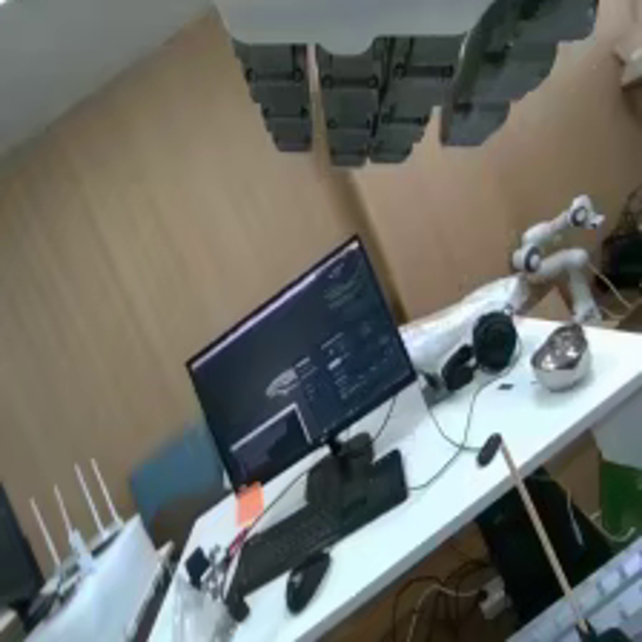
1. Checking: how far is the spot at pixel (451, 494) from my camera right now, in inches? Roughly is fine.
Around 29 inches.
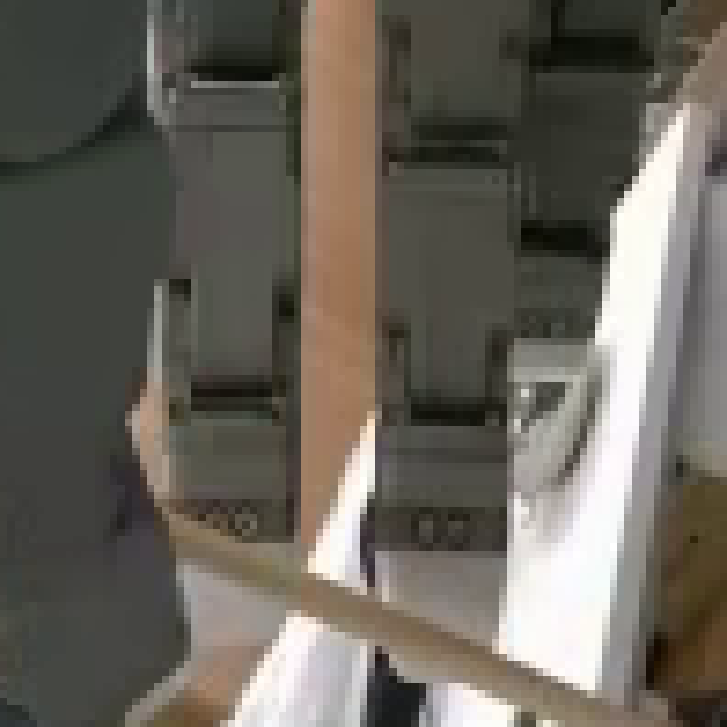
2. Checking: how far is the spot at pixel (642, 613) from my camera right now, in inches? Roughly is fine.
Around 23 inches.
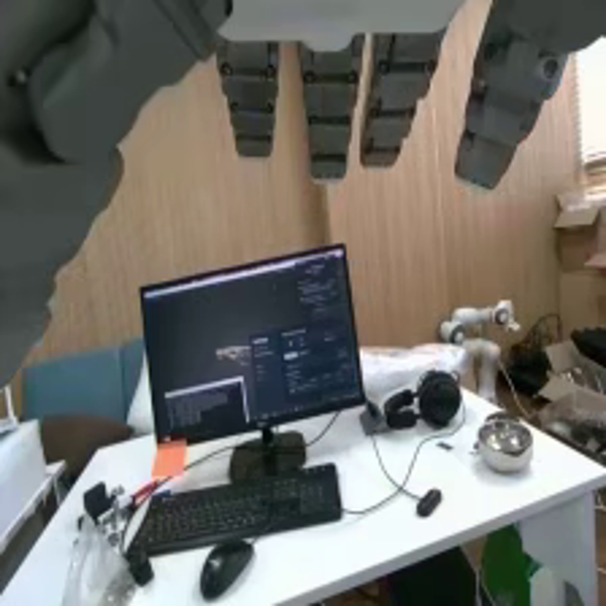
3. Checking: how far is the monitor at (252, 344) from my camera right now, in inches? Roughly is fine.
Around 38 inches.
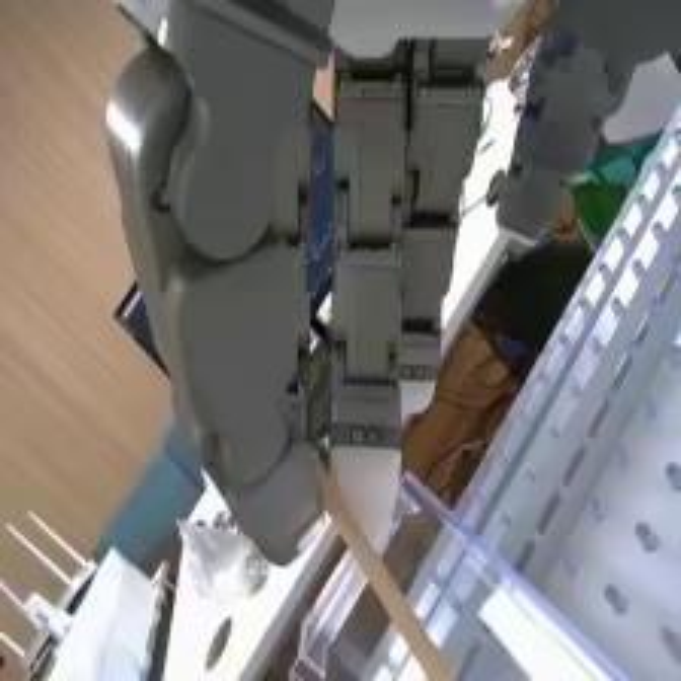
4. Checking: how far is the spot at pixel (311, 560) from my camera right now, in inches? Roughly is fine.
Around 21 inches.
